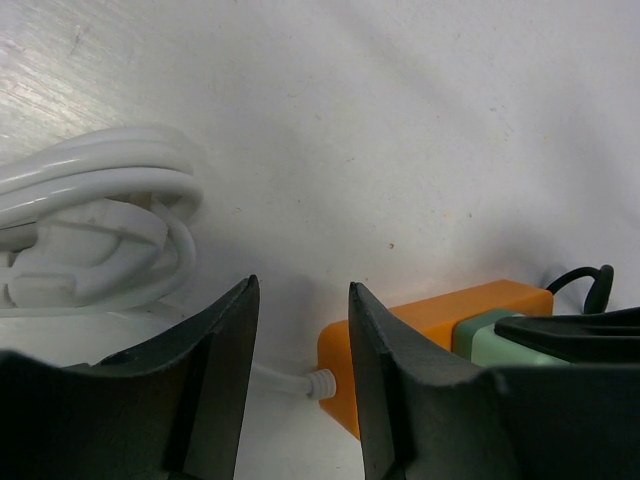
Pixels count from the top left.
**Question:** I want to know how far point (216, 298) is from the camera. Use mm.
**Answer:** About 163 mm

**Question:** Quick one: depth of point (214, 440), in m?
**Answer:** About 0.089 m

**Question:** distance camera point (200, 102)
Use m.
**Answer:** About 0.149 m

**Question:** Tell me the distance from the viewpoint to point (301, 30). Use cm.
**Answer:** About 16.6 cm

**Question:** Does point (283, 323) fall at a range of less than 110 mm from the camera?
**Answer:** No

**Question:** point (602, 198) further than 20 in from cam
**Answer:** No

